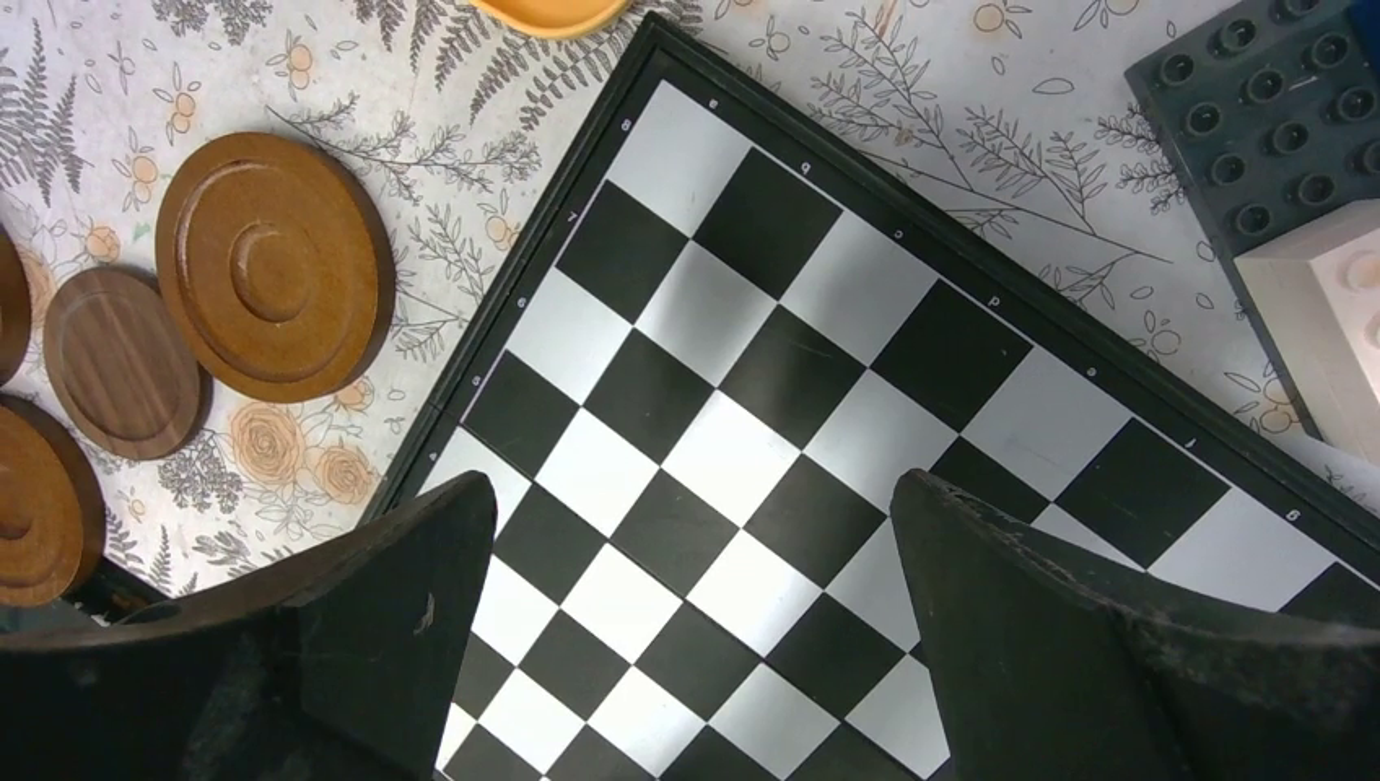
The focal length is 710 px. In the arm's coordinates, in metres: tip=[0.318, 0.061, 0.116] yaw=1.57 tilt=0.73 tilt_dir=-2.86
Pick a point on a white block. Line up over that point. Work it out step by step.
White block: at (1335, 326)
Where the gripper would land: (762, 404)
Error right in the image ≈ 0.147 m
Error up in the image ≈ 0.030 m
Image right, in the arm's axes = (cos(yaw), sin(yaw)) = (cos(1.57), sin(1.57)) = (0.001, 1.000)
Image up, in the arm's axes = (-sin(yaw), cos(yaw)) = (-1.000, 0.001)
Move = error right × image right + error up × image up = 0.147 × (0.001, 1.000) + 0.030 × (-1.000, 0.001) = (-0.030, 0.147) m
Target = tip + move = (0.318, 0.061) + (-0.030, 0.147) = (0.288, 0.208) m
Distance to move = √((-0.030)² + 0.147²) = 0.150 m
Already lined up (within 0.02 m)? 0.150 ≥ 0.02, so no
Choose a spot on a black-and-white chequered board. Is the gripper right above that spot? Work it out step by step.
Black-and-white chequered board: at (814, 375)
Where the gripper would land: (762, 404)
Error right in the image ≈ 0.018 m
Error up in the image ≈ 0.010 m
Image right, in the arm's axes = (cos(yaw), sin(yaw)) = (cos(1.57), sin(1.57)) = (0.001, 1.000)
Image up, in the arm's axes = (-sin(yaw), cos(yaw)) = (-1.000, 0.001)
Move = error right × image right + error up × image up = 0.018 × (0.001, 1.000) + 0.010 × (-1.000, 0.001) = (-0.010, 0.018) m
Target = tip + move = (0.318, 0.061) + (-0.010, 0.018) = (0.308, 0.079) m
Distance to move = √((-0.010)² + 0.018²) = 0.021 m
Lined up (within 0.02 m)? 0.021 ≥ 0.02, so no
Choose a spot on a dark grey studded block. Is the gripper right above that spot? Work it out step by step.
Dark grey studded block: at (1270, 98)
Where the gripper would land: (762, 404)
Error right in the image ≈ 0.141 m
Error up in the image ≈ 0.090 m
Image right, in the arm's axes = (cos(yaw), sin(yaw)) = (cos(1.57), sin(1.57)) = (0.001, 1.000)
Image up, in the arm's axes = (-sin(yaw), cos(yaw)) = (-1.000, 0.001)
Move = error right × image right + error up × image up = 0.141 × (0.001, 1.000) + 0.090 × (-1.000, 0.001) = (-0.090, 0.141) m
Target = tip + move = (0.318, 0.061) + (-0.090, 0.141) = (0.228, 0.202) m
Distance to move = √((-0.090)² + 0.141²) = 0.167 m
Lined up (within 0.02 m)? 0.167 ≥ 0.02, so no
